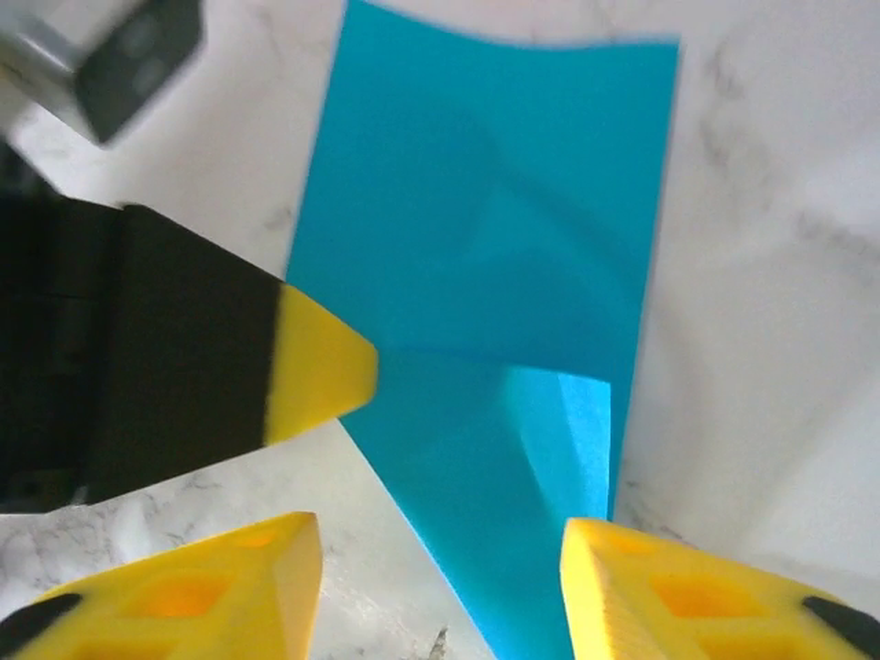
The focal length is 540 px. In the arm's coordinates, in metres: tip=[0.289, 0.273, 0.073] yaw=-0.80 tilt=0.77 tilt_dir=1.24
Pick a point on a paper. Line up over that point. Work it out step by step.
Paper: at (481, 263)
Going straight down, the gripper lands at: (529, 516)
Error right in the picture ≈ -0.012 m
Error up in the picture ≈ 0.073 m
Picture right, in the arm's axes = (cos(yaw), sin(yaw)) = (cos(-0.80), sin(-0.80)) = (0.697, -0.717)
Picture up, in the arm's axes = (-sin(yaw), cos(yaw)) = (0.717, 0.697)
Move = error right · picture right + error up · picture up = -0.012 · (0.697, -0.717) + 0.073 · (0.717, 0.697) = (0.044, 0.059) m
Goal = tip + move = (0.289, 0.273) + (0.044, 0.059) = (0.333, 0.332) m
Distance to move = √(0.044² + 0.059²) = 0.074 m
Lined up already (within 0.02 m)? 0.074 ≥ 0.02, so no
